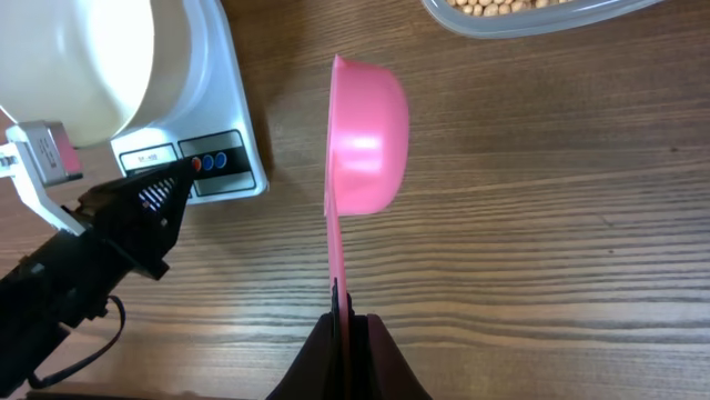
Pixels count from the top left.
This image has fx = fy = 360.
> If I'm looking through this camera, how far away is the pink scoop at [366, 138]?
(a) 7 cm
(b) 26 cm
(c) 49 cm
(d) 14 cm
d
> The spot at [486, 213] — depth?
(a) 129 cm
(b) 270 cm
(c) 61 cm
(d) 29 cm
d
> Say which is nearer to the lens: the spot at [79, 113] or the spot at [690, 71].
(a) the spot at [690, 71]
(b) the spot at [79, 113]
a
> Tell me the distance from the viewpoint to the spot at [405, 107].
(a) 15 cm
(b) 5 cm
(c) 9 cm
a
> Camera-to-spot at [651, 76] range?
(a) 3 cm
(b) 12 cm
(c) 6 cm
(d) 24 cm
d
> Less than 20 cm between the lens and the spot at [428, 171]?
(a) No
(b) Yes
a
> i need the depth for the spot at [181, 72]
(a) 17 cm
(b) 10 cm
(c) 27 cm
c
